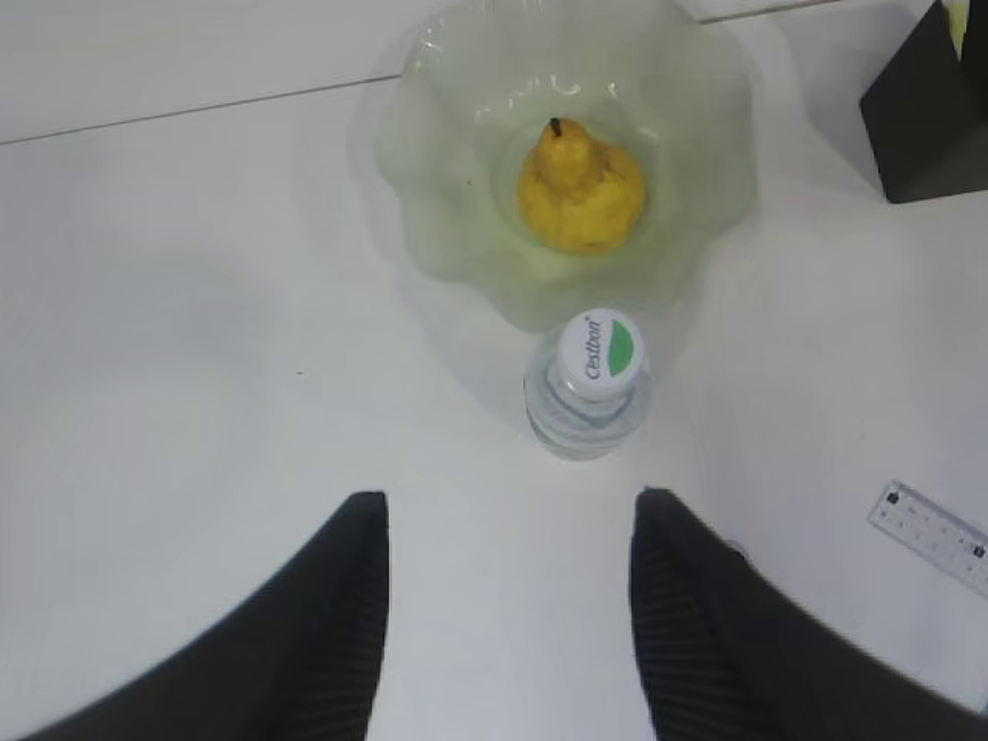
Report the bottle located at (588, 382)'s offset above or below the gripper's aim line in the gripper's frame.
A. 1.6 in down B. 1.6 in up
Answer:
A.
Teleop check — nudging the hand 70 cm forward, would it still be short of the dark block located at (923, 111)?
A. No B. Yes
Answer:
A.
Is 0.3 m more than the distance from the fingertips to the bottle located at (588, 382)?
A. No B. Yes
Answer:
B.
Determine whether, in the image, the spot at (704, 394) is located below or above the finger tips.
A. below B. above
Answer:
B.
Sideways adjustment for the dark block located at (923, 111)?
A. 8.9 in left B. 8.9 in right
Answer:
B.
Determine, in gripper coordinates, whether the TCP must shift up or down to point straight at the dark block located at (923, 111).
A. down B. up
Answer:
B.
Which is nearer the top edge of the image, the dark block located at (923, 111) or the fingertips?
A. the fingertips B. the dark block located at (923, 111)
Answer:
B.
